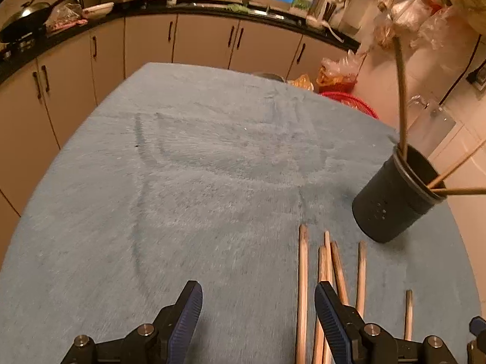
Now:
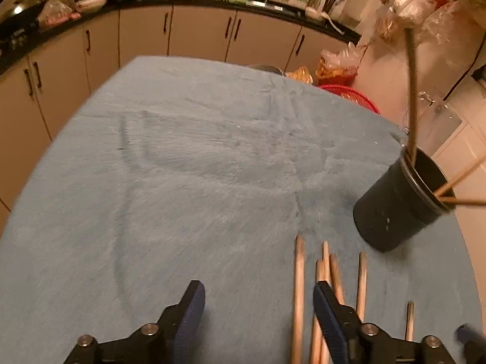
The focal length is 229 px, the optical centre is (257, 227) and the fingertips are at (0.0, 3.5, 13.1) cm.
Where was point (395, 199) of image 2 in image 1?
[391, 193]
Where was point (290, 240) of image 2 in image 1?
[294, 229]
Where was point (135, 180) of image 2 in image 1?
[150, 173]
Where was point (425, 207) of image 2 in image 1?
[419, 199]
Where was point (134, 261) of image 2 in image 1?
[150, 244]
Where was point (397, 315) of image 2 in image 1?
[396, 307]
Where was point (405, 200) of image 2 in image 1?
[400, 195]
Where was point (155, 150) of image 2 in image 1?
[169, 148]
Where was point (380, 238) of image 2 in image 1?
[377, 229]
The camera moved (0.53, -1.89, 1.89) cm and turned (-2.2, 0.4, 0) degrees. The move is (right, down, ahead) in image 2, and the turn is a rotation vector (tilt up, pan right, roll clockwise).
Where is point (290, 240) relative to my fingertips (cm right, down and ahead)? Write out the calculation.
In image 1: (294, 229)
Lens distortion: small
Without the rotation = (294, 229) rotated by (2.2, -0.4, 0) degrees = (292, 220)
Parallax in y = 220 - 240 = -20 px
Pixels from centre = 220 - 227 = -7 px
Depth = (focal length * move down - pixels from centre * move ahead) / parallax = (229 * (-1.89) - (-7) * 1.89) / (-20) = (-432.81 - (-13.23)) / (-20) = -419.58 / (-20) = 21.0 cm
Right of the camera = (x - centre x) * depth / focal length = (290 - 257) * 21.0 / 229 = 3.0 cm
Down from the camera = (y - centre y) * depth / focal length = (240 - 227) * 21.0 / 229 = 1.2 cm
From the fingertips = (right, down, depth) - fingertips = (3.0, 1.2, 21.0) - (0.0, 3.5, 13.1) = (3.0, -2.3, 7.9) cm
If I closed now, would that point be between the fingertips? no
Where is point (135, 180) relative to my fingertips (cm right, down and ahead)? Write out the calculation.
In image 1: (150, 173)
Lens distortion: significant, but it mostly cancels in the depth
Without the rotation = (150, 173) rotated by (2.2, -0.4, 0) degrees = (147, 163)
Parallax in y = 163 - 180 = -17 px
Pixels from centre = 163 - 227 = -64 px
Depth = (focal length * move down - pixels from centre * move ahead) / parallax = (229 * (-1.89) - (-64) * 1.89) / (-17) = (-432.81 - (-120.96)) / (-17) = -311.85 / (-17) = 18.3 cm
Right of the camera ~ -11.0 cm
Down from the camera ~ -4.3 cm
From the fingertips = (right, down, depth) - fingertips = (-11.0, -4.3, 18.3) - (0.0, 3.5, 13.1) = (-11.0, -7.8, 5.2) cm
If I closed now, would that point be between the fingertips? no
